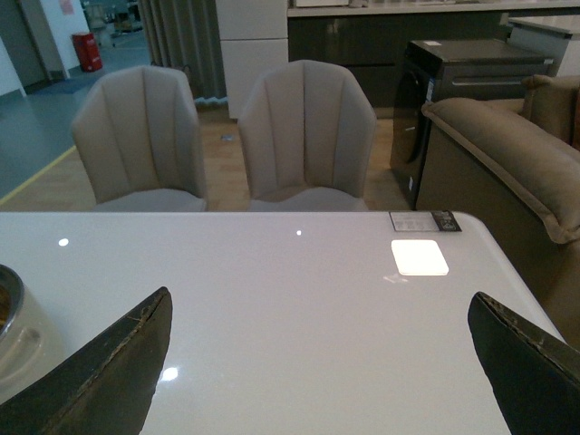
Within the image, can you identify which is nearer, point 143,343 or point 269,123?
point 143,343

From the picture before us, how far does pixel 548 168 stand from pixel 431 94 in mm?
892

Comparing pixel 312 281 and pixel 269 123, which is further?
pixel 269 123

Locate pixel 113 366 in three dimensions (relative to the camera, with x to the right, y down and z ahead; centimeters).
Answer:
(-3.5, 2.9, 7.2)

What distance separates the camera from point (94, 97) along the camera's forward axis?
3.994 feet

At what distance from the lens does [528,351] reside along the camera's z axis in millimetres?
78

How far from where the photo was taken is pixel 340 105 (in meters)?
1.20

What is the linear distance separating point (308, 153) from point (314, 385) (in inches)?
38.50

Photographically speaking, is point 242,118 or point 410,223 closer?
point 410,223

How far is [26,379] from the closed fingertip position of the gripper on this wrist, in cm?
40.4

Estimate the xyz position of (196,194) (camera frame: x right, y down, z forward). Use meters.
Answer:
(-0.370, -0.108, 1.423)

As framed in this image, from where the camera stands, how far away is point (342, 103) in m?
1.19

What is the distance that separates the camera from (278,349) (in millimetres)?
504

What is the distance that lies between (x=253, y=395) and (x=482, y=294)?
40.8 cm

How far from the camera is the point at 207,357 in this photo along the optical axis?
489 millimetres

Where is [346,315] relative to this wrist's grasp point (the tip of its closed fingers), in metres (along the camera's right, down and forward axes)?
(0.079, 0.123, 0.458)

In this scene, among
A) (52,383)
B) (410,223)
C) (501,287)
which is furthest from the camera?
(410,223)

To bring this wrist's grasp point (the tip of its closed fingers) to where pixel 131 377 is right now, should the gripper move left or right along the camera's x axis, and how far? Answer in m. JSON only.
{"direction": "left", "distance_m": 0.043}

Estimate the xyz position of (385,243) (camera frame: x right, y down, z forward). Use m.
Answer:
(0.189, 0.043, 0.714)

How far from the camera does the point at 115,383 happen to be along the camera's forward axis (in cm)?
7.3

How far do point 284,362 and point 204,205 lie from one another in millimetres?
1024

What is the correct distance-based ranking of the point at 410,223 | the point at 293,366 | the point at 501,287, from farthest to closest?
the point at 410,223 → the point at 501,287 → the point at 293,366

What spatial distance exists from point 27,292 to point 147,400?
17.08 inches

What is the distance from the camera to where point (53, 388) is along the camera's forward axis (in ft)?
0.21

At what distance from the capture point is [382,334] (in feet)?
1.73

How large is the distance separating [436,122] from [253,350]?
4.983 feet

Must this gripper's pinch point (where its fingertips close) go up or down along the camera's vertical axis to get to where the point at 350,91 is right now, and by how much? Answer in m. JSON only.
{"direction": "up", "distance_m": 0.444}
